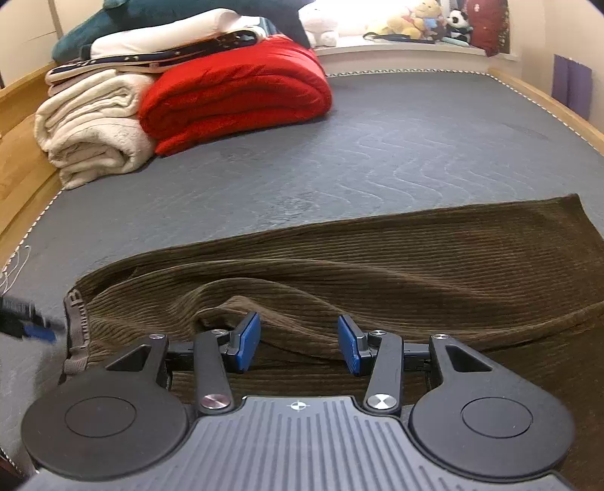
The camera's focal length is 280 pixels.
(1) Depth-wise, the spot at pixel (264, 93) or the spot at pixel (476, 44): which comes first?
[A] the spot at pixel (264, 93)
[B] the spot at pixel (476, 44)
Solution: [A]
(2) In this picture, how far from the camera is the cream blanket near (91, 128)?
[A] 68.5cm
[B] 103.4cm
[C] 45.4cm
Solution: [A]
(3) Work out which of the spot at pixel (160, 287) and the spot at pixel (263, 147) is closer to the camera.
[A] the spot at pixel (263, 147)
[B] the spot at pixel (160, 287)
Solution: [B]
(4) How far apart, point to point, are the cream blanket near (91, 128) and the red blanket near (237, 94)?
[A] 89.8cm
[B] 52.8cm
[C] 152.6cm
Solution: [B]
(5) Which one is deeper in the image, the spot at pixel (162, 125) or the spot at pixel (252, 65)?
[A] the spot at pixel (162, 125)
[B] the spot at pixel (252, 65)
Solution: [A]
(6) How far is the red blanket near (237, 94) from where the picture was taken?
[A] 43.1cm
[B] 105.4cm
[C] 67.4cm
[D] 164.9cm
Solution: [C]
(7) What's the z-distance of the spot at pixel (280, 304) from the camera?
[A] 88.9cm
[B] 44.9cm
[C] 31.9cm
[D] 63.2cm
Solution: [C]
